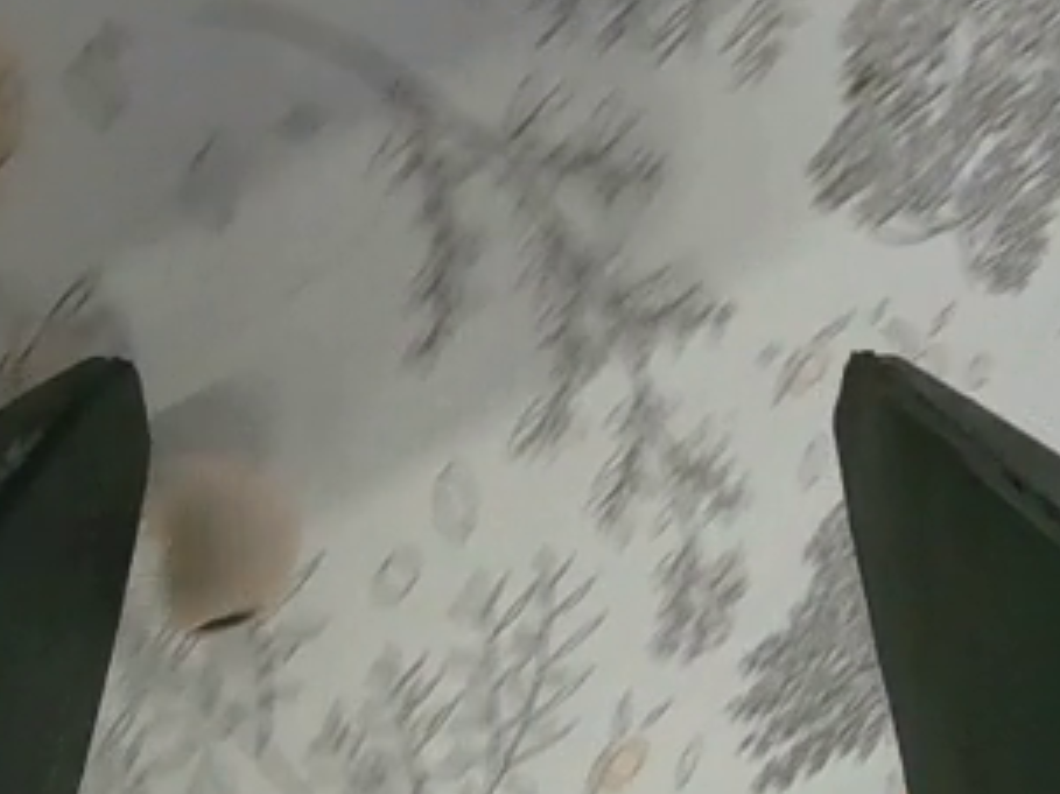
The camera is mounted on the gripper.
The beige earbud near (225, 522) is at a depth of 16 centimetres.
